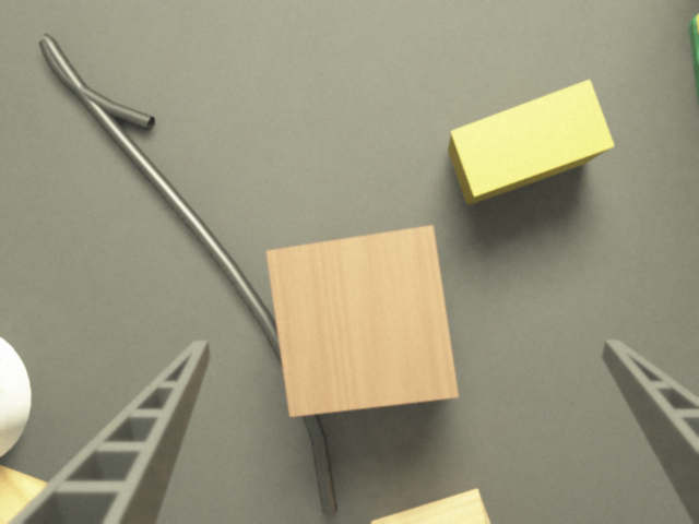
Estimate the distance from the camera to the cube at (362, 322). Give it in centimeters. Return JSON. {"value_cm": 19.0}
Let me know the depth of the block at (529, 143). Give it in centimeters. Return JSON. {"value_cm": 20.1}
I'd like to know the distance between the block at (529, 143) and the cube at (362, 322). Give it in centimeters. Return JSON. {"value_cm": 8.2}
